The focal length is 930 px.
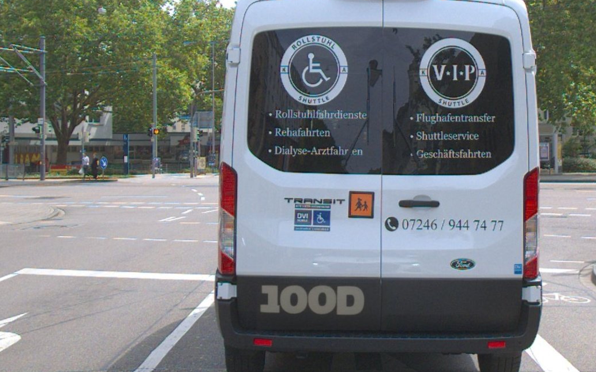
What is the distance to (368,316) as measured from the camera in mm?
5359

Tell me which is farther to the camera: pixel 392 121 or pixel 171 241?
pixel 171 241

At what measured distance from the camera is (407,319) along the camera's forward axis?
5.24m

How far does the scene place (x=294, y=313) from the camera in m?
5.29

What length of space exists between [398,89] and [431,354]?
1426 millimetres

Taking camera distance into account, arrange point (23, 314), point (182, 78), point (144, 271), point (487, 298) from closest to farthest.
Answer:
point (487, 298)
point (23, 314)
point (144, 271)
point (182, 78)

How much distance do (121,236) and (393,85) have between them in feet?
45.9

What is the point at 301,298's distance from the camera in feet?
17.4

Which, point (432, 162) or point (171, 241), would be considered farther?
point (171, 241)

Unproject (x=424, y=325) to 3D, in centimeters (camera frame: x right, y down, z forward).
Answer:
(70, 74, 516)

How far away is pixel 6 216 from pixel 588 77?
43610mm

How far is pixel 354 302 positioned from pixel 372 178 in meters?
0.69

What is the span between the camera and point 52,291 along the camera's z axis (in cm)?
1123

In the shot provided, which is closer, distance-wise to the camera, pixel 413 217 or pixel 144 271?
pixel 413 217

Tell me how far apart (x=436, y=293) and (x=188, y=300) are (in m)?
5.30

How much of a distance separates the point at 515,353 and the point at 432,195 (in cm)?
96

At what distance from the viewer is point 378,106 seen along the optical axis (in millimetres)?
5320

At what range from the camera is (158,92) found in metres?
76.3

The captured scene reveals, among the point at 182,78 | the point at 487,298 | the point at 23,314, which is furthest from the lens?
the point at 182,78

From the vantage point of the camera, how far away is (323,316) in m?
5.26

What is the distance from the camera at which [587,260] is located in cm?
1381

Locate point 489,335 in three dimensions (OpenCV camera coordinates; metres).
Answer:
(1.09, 0.81, 5.26)

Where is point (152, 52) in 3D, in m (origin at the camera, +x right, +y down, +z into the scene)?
(-11.71, -10.30, 75.89)
